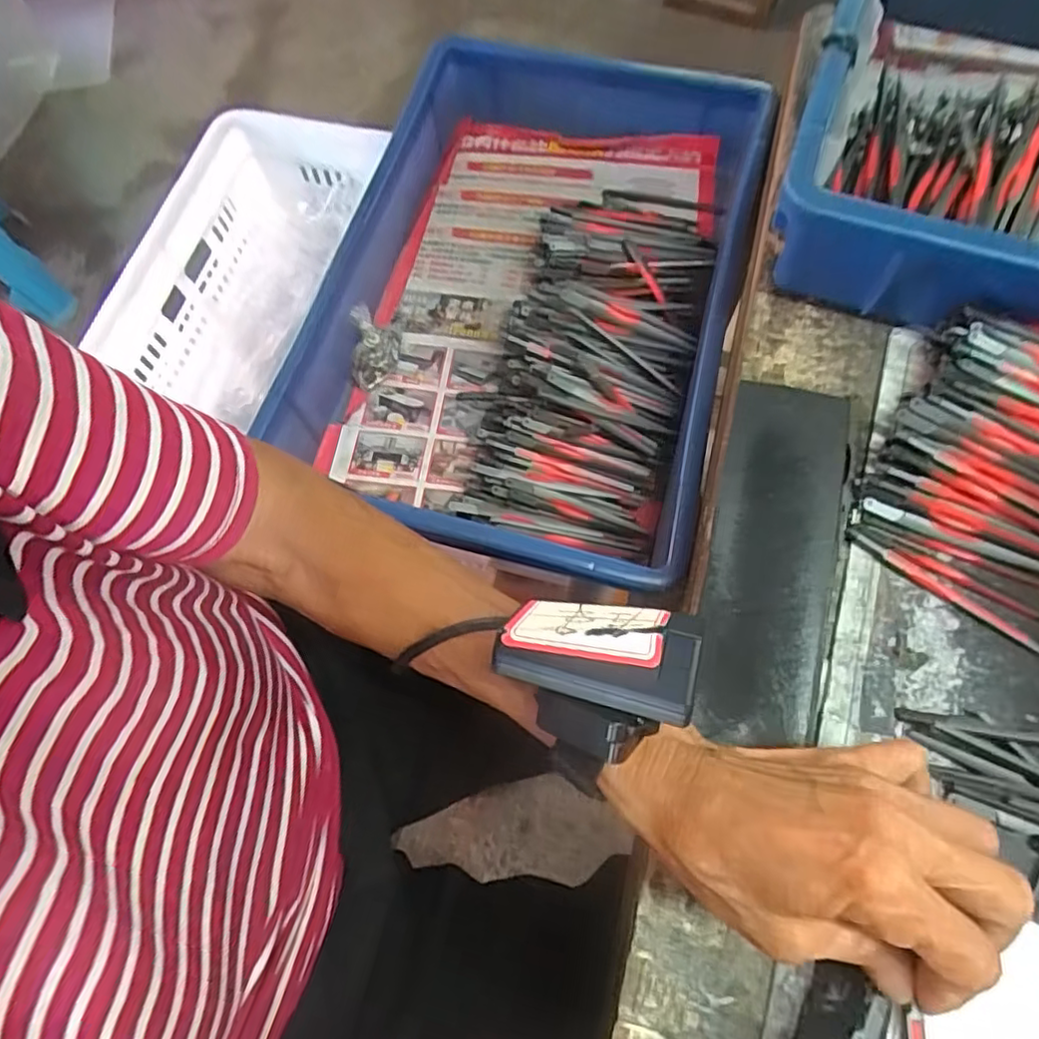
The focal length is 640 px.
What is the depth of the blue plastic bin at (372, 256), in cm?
46.9
